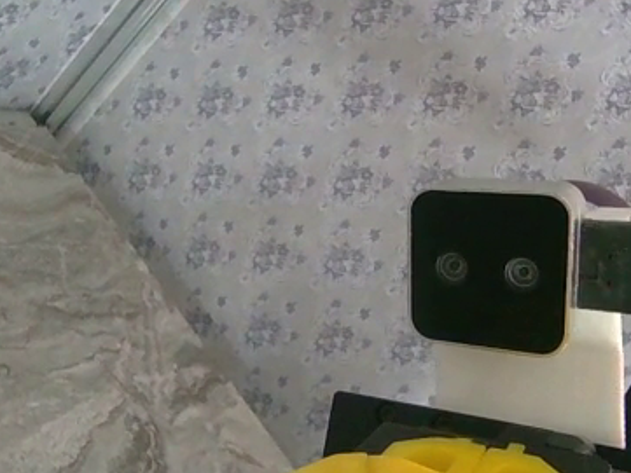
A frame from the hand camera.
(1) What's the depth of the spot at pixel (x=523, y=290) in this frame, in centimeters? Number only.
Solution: 16.8
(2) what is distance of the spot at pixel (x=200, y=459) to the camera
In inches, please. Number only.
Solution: 24.7
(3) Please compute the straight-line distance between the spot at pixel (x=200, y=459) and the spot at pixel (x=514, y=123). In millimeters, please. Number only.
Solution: 433
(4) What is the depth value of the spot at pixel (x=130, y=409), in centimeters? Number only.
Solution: 61.0
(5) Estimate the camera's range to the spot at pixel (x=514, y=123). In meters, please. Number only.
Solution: 0.655
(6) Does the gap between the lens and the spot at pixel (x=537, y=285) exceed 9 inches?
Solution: no
